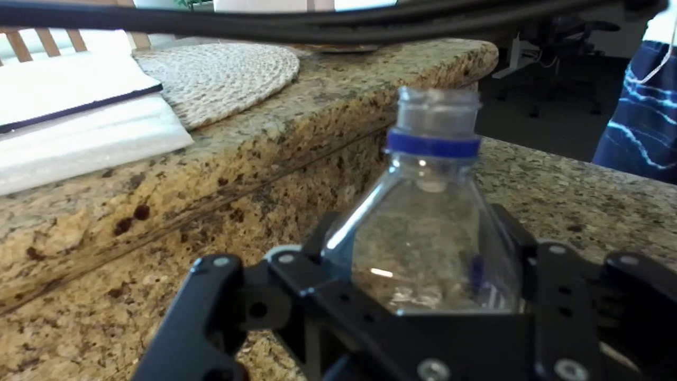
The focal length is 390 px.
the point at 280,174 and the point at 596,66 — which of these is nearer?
the point at 280,174

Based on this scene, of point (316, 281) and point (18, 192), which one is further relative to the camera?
point (18, 192)

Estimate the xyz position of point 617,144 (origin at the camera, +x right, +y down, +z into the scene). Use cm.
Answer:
(52.1, -8.9, 73.1)

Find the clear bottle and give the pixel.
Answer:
[431, 203]

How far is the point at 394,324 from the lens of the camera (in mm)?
82

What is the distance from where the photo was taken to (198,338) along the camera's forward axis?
8.5 cm

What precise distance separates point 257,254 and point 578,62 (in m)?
3.58

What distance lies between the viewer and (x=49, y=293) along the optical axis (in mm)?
201

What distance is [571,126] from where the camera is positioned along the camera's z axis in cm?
244.4

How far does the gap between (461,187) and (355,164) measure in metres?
0.21

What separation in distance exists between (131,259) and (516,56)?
12.478 feet

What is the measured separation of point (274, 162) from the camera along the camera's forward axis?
0.860ft

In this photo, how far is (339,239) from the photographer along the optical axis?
12.9cm

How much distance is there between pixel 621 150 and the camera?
72.5 cm

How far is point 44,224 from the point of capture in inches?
7.42

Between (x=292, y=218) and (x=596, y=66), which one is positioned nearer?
(x=292, y=218)

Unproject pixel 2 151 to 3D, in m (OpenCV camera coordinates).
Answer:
(-0.203, -0.024, 0.233)

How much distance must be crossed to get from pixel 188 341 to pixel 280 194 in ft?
0.68
